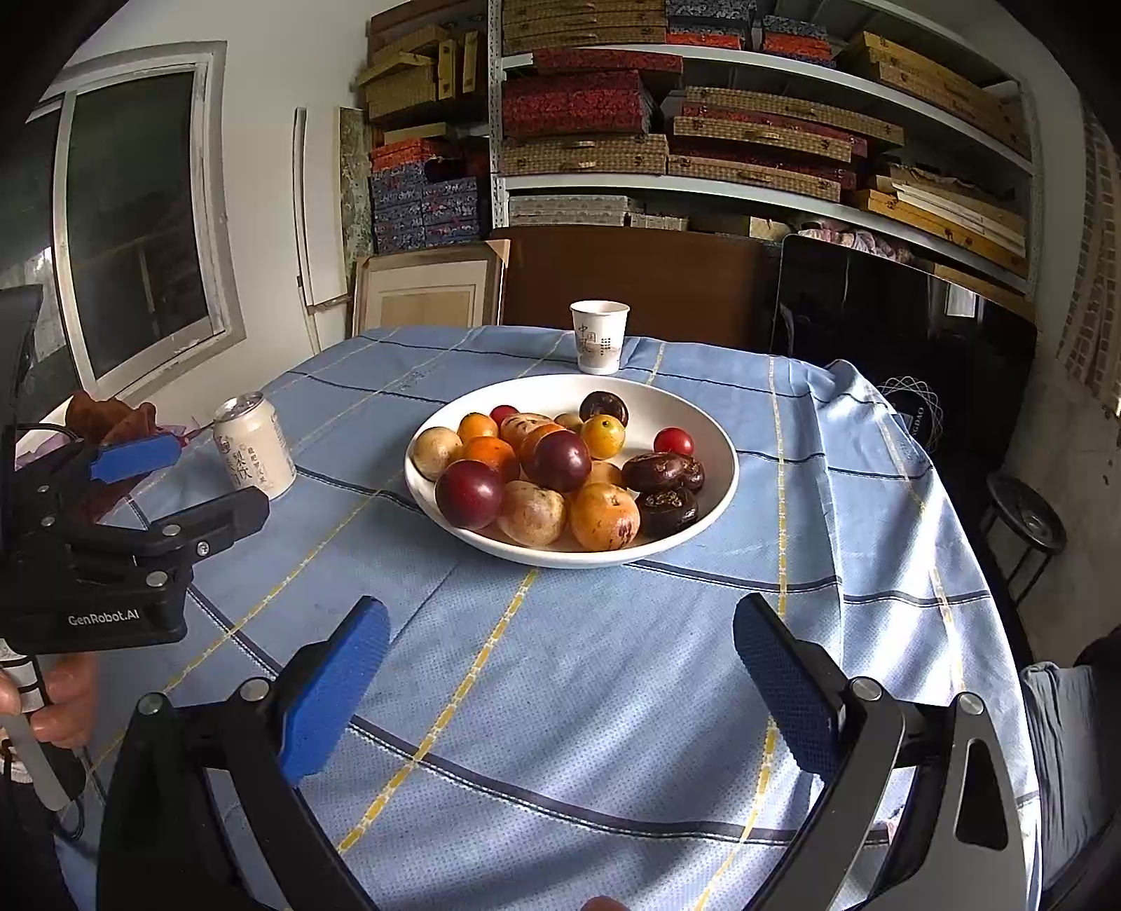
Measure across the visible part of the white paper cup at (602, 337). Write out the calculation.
True size ≈ 5.9 cm
Edges: (575, 337), (623, 337)
Size in the image = 623 - 575 = 48 px
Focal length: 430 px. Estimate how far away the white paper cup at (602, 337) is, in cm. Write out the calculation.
Depth = focal length · true size / size in the image = 430 · 5.9 / 48 = 52.9 cm
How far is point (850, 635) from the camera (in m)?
0.209
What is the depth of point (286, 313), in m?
1.246
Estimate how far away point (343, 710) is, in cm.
7.9
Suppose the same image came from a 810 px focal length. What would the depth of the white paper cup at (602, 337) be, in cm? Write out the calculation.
Depth = focal length · true size / size in the image = 810 · 5.9 / 48 = 99.6 cm
